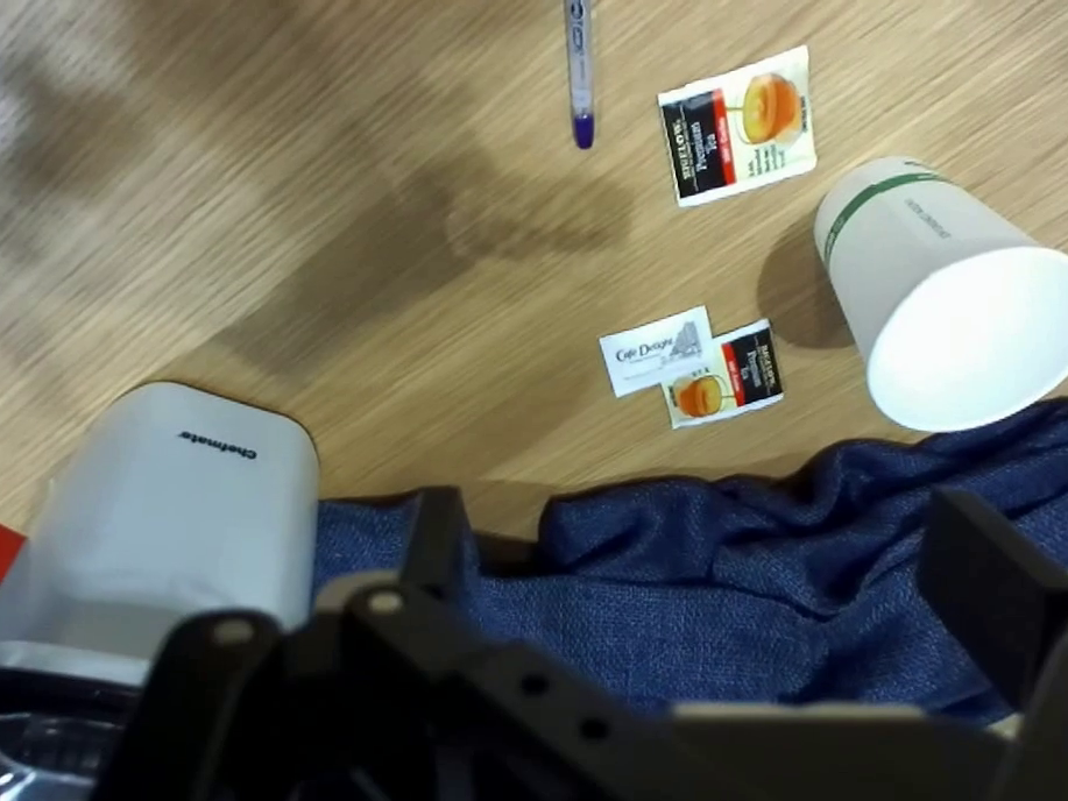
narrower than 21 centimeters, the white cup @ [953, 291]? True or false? True
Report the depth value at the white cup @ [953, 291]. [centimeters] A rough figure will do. 32 centimeters
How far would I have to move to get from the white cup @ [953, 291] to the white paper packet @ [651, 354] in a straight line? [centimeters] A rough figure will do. 16 centimeters
